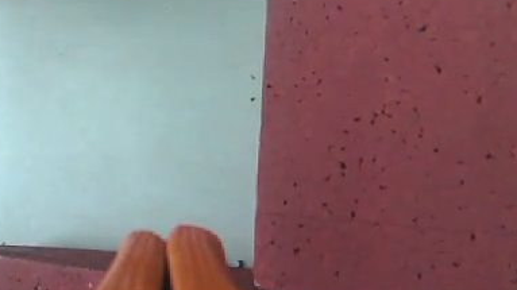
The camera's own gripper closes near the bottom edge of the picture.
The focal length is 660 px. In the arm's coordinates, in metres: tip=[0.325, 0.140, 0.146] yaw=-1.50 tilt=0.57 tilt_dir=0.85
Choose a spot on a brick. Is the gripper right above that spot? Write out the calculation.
Brick: at (433, 161)
Where the gripper would land: (299, 211)
Gap right in the picture: about 0.041 m
Gap up in the picture: about 0.018 m
Picture right, in the arm's axes = (cos(yaw), sin(yaw)) = (cos(-1.50), sin(-1.50)) = (0.071, -0.997)
Picture up, in the arm's axes = (-sin(yaw), cos(yaw)) = (0.997, 0.071)
Move = gap right * picture right + gap up * picture up = 0.041 * (0.071, -0.997) + 0.018 * (0.997, 0.071) = (0.021, -0.040) m
Target = tip + move = (0.325, 0.140) + (0.021, -0.040) = (0.346, 0.100) m
Length of the move = sqrt(0.021^2 + (-0.040)^2) = 0.045 m
Lined up (within 0.02 m)? 0.045 >= 0.02, so no
